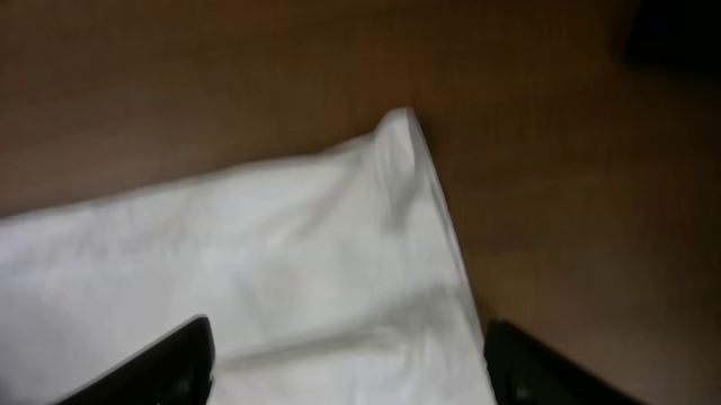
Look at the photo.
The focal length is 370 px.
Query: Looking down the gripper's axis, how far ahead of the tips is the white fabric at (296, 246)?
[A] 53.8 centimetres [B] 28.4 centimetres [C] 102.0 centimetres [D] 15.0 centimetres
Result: [D]
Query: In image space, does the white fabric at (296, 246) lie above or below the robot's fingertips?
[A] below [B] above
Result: [B]
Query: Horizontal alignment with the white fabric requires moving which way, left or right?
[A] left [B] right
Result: [A]
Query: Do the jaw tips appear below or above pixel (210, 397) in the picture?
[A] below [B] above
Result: [B]
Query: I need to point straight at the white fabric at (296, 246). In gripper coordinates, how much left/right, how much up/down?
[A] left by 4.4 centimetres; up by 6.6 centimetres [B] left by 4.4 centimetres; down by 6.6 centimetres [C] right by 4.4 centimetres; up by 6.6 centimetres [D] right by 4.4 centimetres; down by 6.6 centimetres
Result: [B]
